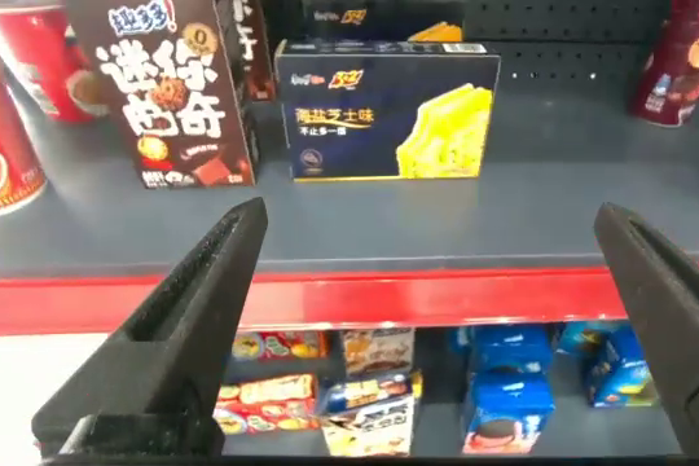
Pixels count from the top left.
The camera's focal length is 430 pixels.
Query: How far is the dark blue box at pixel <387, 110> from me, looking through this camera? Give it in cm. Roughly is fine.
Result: about 32 cm
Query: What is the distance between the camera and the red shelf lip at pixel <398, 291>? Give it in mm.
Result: about 288 mm
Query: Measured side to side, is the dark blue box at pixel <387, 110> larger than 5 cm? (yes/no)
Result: yes
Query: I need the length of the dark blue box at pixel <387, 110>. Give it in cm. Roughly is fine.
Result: about 16 cm
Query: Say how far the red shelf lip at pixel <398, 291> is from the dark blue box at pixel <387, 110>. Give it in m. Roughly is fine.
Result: about 0.13 m
